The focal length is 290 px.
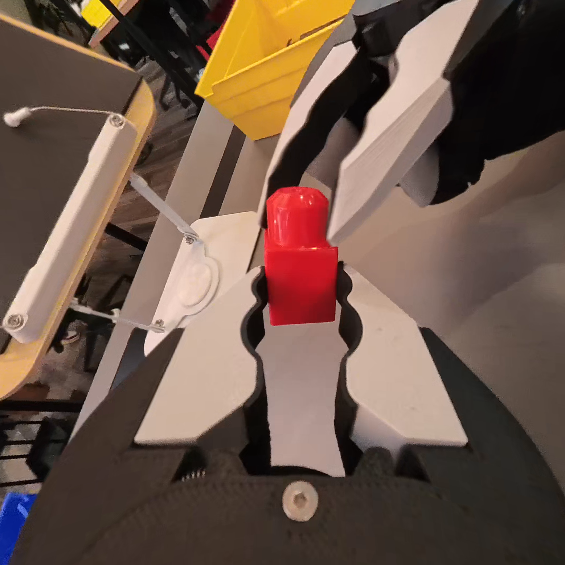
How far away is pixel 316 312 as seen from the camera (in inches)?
5.25

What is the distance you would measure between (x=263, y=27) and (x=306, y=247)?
52.5 cm

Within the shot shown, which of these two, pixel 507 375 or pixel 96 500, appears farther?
pixel 507 375

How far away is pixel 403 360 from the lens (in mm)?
78

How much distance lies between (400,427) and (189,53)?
3032 millimetres

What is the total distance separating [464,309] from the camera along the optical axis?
0.211 m

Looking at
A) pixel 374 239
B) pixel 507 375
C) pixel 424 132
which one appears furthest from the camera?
pixel 374 239

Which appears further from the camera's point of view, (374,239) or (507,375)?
(374,239)

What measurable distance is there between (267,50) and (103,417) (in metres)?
0.581

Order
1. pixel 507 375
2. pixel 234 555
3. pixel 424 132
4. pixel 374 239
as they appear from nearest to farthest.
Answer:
pixel 234 555 → pixel 424 132 → pixel 507 375 → pixel 374 239

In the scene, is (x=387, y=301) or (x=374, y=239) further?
(x=374, y=239)

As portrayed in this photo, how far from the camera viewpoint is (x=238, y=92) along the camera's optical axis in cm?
38.9

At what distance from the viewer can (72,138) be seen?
11.52 inches

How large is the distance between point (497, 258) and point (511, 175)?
7.5 cm

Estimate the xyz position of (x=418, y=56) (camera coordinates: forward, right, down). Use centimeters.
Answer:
(10.9, 5.2, -8.3)

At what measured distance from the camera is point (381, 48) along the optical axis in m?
0.148

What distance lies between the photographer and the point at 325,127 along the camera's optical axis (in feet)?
0.483

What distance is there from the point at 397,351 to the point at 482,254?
191 millimetres

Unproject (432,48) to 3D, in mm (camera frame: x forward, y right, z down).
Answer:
(106, 55, -84)

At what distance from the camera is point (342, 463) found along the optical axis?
0.222 meters

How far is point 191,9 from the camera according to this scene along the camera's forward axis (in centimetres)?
240.0

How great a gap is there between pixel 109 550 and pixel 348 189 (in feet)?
0.353

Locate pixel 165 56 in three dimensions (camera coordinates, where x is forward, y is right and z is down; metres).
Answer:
(2.197, -0.778, -1.553)
